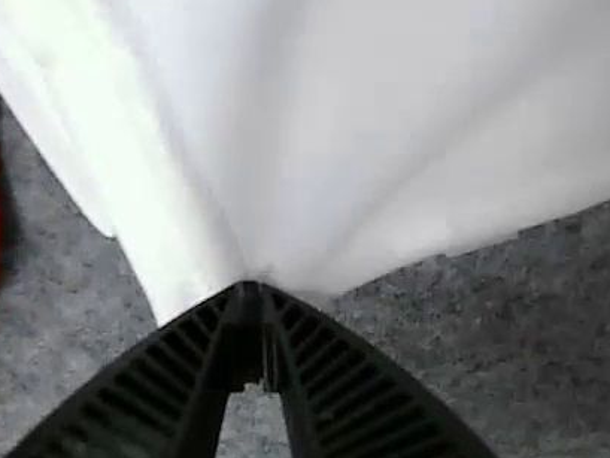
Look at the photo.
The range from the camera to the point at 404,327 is 16 cm.
